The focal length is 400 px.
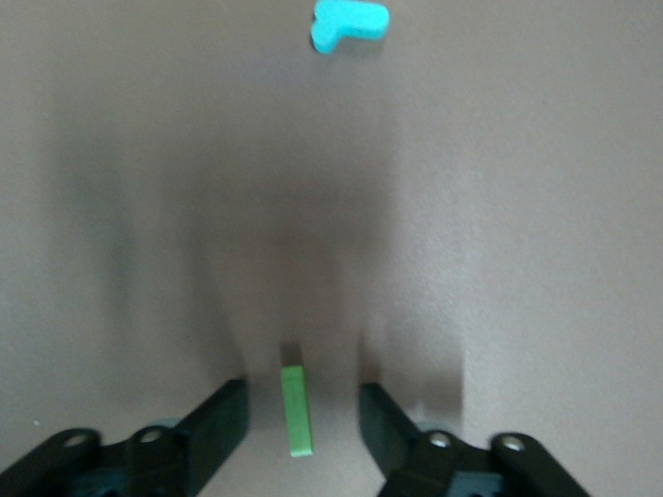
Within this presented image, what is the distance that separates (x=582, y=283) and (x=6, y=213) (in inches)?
8.53

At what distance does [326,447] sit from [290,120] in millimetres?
123

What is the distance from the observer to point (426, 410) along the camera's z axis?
15.0cm

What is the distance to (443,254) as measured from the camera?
0.486 feet

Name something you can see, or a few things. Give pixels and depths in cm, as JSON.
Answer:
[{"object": "teal letter", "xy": [348, 25], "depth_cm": 13.7}]

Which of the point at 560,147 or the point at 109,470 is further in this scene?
the point at 560,147

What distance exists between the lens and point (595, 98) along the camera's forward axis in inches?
5.72

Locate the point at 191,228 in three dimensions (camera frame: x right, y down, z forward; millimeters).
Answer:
(-53, -8, 148)

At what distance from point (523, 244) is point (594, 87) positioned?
0.063m

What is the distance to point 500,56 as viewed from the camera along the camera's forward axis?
0.476ft

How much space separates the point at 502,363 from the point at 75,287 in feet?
0.536

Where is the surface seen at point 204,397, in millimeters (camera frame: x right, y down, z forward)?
(-49, 56, 151)

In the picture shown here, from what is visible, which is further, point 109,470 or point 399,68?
point 399,68

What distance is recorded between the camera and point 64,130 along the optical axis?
14.8 centimetres

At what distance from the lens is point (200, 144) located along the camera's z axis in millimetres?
147

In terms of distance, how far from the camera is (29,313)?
150 mm

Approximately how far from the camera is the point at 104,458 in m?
0.101
